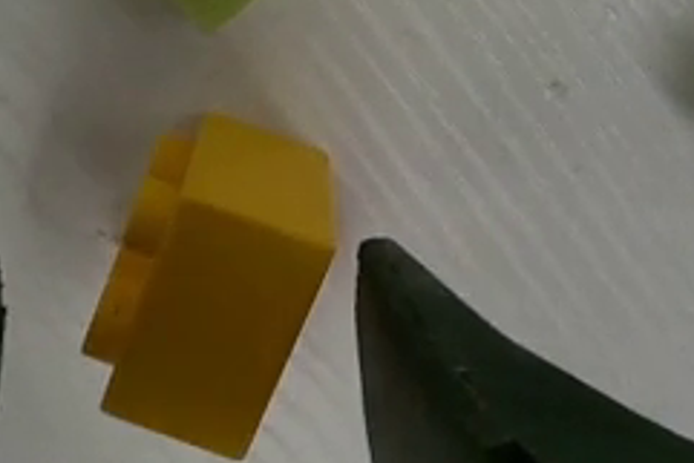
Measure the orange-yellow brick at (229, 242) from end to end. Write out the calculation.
True size ≈ 4.2 cm
Endpoints: (162, 433), (268, 132)
Apparent size = √((268 - 162)² + (433 - 132)²) = 319 px
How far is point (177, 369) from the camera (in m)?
0.14
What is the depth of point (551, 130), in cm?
15.7
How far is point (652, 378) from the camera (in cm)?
16.8
